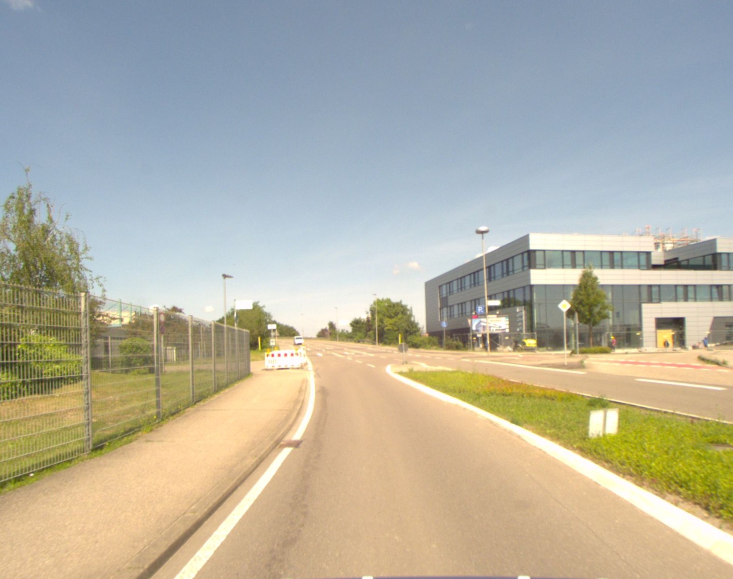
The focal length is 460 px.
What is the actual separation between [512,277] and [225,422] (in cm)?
5808

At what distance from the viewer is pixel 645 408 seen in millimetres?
10072

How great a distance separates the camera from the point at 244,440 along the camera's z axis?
7411 millimetres

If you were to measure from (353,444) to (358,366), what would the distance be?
20584 millimetres

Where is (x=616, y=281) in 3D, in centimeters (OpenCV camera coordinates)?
(3208, -81, 5961)

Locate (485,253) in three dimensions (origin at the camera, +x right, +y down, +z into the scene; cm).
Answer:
(968, -272, 3807)

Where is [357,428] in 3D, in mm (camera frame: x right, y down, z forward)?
(-161, 2733, 8777)

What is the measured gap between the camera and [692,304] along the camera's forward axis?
201 ft

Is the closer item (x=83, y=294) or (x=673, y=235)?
(x=83, y=294)

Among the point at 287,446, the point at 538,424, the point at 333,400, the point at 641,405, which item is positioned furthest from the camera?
the point at 333,400

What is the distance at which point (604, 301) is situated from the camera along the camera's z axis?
120ft

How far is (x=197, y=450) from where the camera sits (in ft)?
21.9

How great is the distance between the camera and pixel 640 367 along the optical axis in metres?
20.7

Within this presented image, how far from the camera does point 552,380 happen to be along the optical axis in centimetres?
1648

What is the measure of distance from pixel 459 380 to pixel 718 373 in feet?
33.5

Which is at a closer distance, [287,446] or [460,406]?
[287,446]

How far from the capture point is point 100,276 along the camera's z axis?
20.8 m

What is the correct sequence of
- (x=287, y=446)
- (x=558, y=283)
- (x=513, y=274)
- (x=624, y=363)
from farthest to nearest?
(x=513, y=274)
(x=558, y=283)
(x=624, y=363)
(x=287, y=446)

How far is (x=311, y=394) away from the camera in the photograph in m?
14.5

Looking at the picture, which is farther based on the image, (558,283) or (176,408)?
(558,283)

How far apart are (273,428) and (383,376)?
12.6 meters

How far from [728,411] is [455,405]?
557cm

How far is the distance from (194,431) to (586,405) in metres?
7.96
